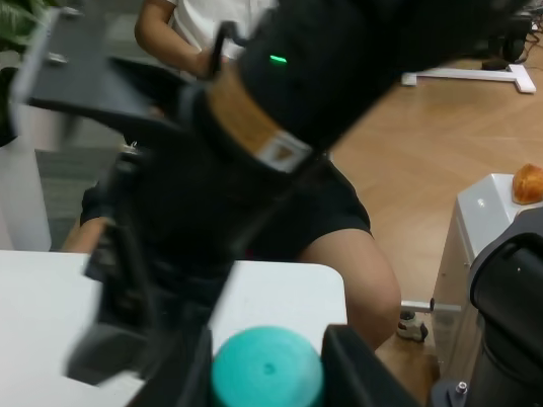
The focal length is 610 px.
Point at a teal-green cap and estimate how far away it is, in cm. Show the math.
Location: (266, 371)
Opposite edges: (213, 392), (321, 392)
Apparent span = 321 - 213 = 108 px
Real span ~ 1.9 cm
Distance = focal length * real span / apparent span = 610 * 1.9 / 108 = 10.7 cm
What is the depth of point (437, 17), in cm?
20.7
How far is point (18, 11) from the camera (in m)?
1.404
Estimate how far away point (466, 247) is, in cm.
127.2
